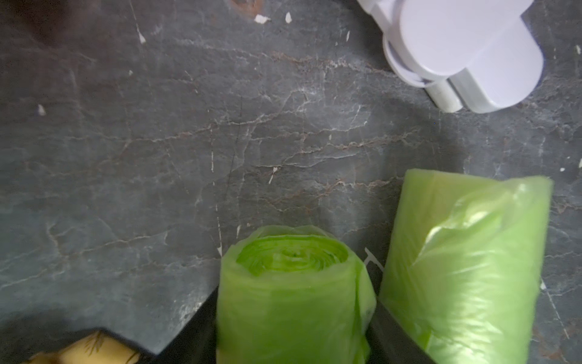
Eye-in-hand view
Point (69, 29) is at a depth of 0.095 m.
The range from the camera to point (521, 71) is 0.096 m.
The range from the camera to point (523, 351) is 0.071 m.
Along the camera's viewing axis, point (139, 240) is 0.096 m out.
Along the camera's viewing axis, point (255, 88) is 0.105 m out.
